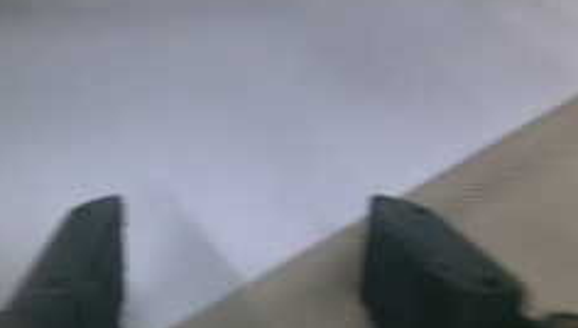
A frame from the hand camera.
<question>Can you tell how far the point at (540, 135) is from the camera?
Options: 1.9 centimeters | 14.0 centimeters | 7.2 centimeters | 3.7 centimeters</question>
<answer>14.0 centimeters</answer>
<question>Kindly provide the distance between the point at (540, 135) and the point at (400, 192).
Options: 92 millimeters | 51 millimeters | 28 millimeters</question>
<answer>51 millimeters</answer>
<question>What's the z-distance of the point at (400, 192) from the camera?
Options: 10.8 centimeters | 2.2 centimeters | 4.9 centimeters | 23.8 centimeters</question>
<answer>10.8 centimeters</answer>
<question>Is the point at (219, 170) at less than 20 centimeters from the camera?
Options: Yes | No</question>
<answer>Yes</answer>
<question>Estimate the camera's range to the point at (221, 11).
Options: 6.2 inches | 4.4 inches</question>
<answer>6.2 inches</answer>
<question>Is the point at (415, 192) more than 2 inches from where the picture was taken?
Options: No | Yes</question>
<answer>Yes</answer>
